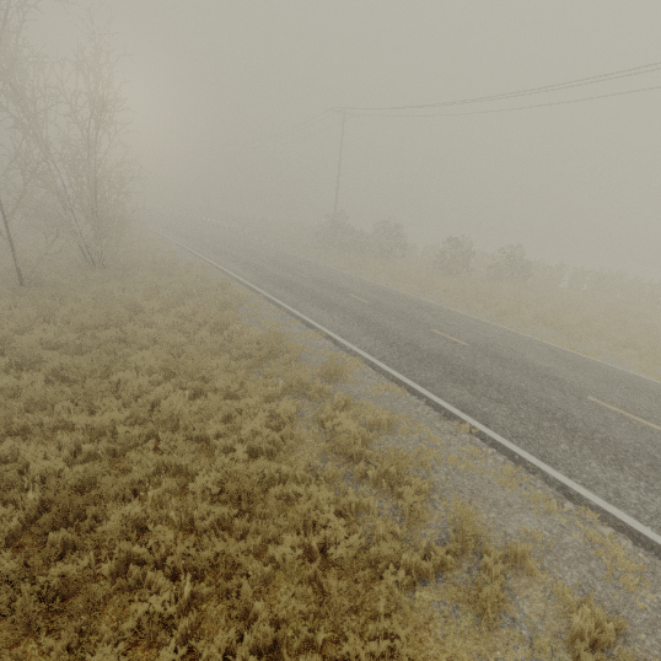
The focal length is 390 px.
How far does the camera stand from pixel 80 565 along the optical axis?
15.8 feet

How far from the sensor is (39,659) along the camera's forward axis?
13.7 ft

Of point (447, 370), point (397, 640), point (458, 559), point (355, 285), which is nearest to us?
point (397, 640)

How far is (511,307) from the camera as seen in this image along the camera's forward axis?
18.2m

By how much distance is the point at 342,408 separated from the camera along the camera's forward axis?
8876 millimetres

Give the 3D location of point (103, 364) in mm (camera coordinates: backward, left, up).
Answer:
(-10098, 5575, -853)

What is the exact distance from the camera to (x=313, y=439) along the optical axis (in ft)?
25.9

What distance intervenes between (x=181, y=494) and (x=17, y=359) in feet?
21.9

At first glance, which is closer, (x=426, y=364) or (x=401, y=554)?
(x=401, y=554)

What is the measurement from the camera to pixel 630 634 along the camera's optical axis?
4.35 m

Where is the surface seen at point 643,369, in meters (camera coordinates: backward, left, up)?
(-12.28, -10.32, -1.28)

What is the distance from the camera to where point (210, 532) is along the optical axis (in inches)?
213

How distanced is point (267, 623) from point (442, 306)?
1614 cm

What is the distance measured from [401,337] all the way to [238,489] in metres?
8.75

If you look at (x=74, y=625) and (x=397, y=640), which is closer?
(x=397, y=640)

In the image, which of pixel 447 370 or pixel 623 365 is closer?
pixel 447 370

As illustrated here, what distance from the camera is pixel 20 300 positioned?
49.8ft

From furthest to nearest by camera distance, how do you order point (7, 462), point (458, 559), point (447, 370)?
point (447, 370)
point (7, 462)
point (458, 559)

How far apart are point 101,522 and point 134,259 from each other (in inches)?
805

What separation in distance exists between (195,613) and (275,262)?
78.8 feet

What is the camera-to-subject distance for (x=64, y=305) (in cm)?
1483

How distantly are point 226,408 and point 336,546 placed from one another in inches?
168
